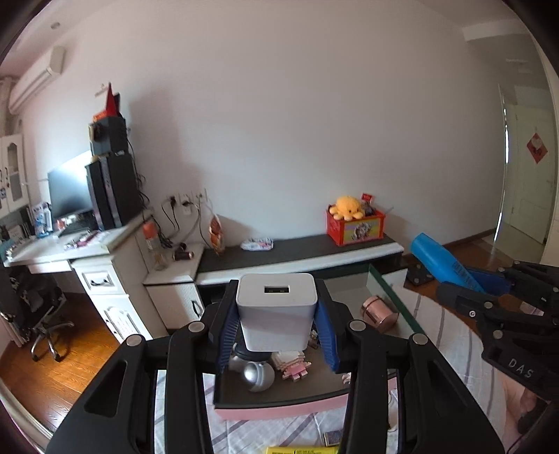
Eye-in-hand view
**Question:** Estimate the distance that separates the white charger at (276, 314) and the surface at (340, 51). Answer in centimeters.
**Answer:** 155.9

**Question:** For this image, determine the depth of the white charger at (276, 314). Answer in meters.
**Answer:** 0.099

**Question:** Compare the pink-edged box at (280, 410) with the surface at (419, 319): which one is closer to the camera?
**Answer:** pink-edged box at (280, 410)

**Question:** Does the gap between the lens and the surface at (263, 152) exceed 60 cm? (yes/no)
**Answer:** yes

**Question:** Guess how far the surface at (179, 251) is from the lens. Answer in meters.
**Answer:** 1.170

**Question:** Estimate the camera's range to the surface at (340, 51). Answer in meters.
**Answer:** 0.992

